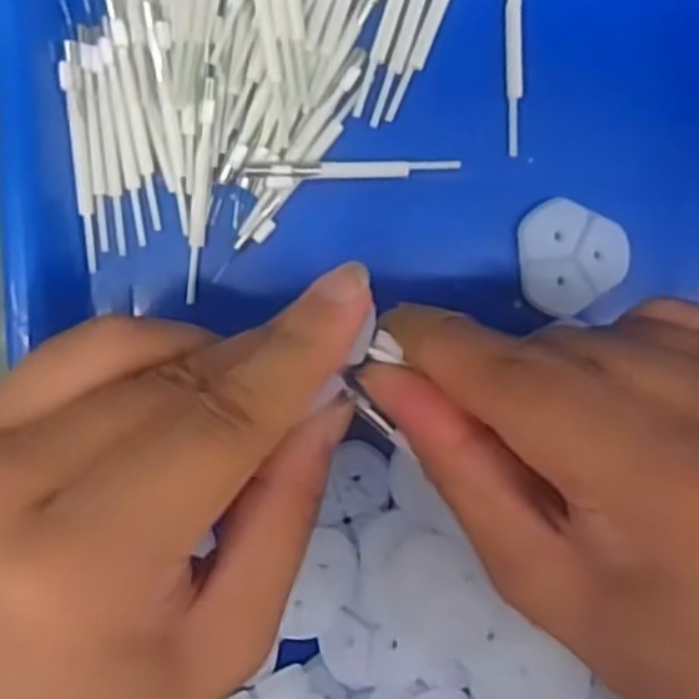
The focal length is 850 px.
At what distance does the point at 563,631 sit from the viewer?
20.1 centimetres

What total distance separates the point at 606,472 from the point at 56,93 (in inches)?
7.59

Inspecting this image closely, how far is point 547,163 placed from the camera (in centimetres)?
28.2

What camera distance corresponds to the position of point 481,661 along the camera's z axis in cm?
26.4

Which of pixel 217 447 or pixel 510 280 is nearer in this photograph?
pixel 217 447

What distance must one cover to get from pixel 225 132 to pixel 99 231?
0.051 metres

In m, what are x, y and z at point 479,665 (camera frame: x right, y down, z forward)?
(0.040, 0.098, 0.266)

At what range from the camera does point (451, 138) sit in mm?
277

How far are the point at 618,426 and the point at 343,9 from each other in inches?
6.53

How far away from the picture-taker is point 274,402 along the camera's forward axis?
17.9cm

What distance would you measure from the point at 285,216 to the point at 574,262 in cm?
9.6

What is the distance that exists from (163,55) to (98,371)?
0.115 m

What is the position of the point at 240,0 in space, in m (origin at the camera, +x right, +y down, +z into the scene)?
(-0.034, -0.108, 0.258)

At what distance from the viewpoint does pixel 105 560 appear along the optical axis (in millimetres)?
160

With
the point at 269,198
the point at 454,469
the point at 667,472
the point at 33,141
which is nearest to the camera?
the point at 667,472

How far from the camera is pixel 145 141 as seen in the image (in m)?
0.266

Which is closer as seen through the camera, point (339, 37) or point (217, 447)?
point (217, 447)

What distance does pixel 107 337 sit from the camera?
19.8 centimetres

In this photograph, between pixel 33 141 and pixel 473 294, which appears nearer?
pixel 33 141

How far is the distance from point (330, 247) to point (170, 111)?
0.066 m

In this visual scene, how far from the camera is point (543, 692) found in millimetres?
263

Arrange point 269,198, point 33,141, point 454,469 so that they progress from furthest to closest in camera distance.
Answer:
point 269,198 → point 33,141 → point 454,469

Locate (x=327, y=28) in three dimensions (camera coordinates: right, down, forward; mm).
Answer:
(-7, -102, 265)
